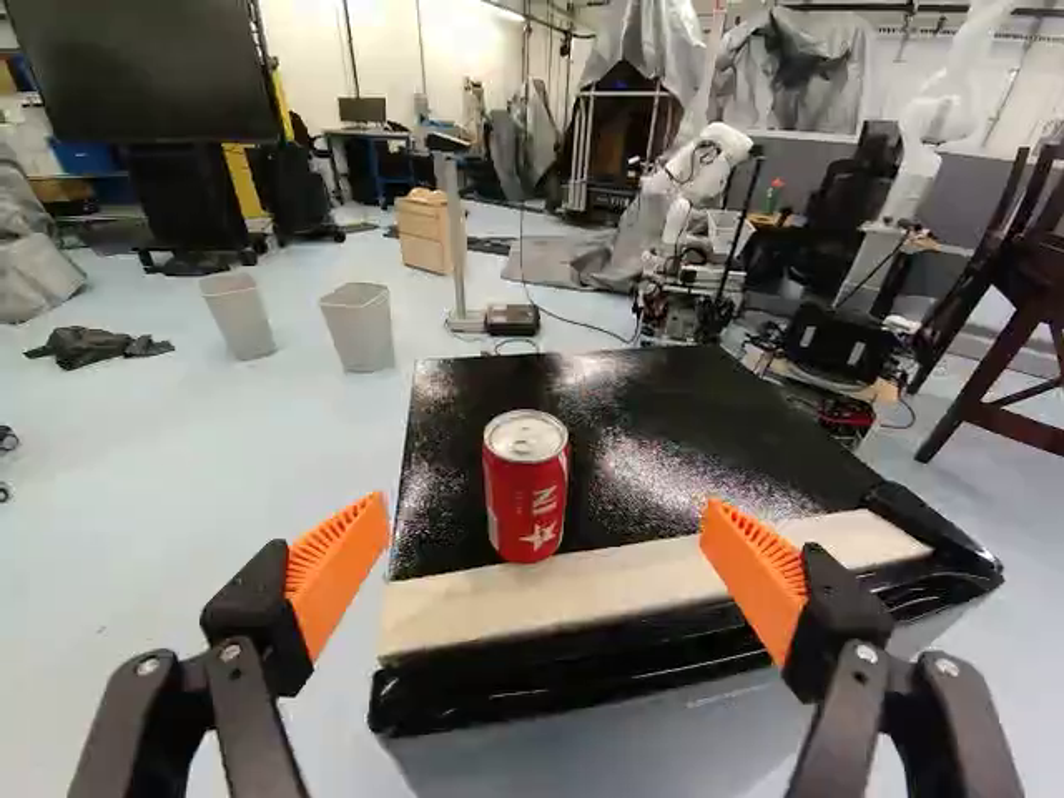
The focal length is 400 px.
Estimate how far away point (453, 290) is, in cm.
321.7
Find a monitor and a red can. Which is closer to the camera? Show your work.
Monitor: at (127, 70), depth: about 238.9 cm
Red can: at (526, 441), depth: about 25.8 cm
Compare the depths: 25.8 < 238.9
Answer: red can
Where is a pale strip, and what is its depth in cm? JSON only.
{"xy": [582, 589], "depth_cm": 28.6}
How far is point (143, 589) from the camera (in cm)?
106.0
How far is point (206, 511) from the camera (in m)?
1.290
